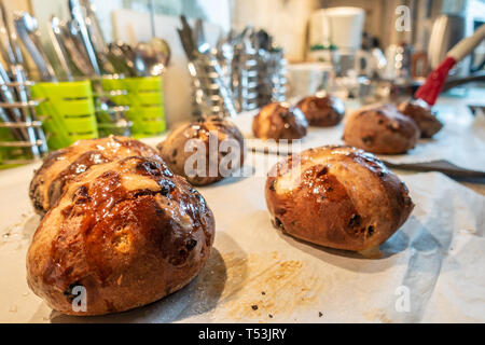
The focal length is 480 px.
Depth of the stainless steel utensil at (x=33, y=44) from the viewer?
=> 24.2in
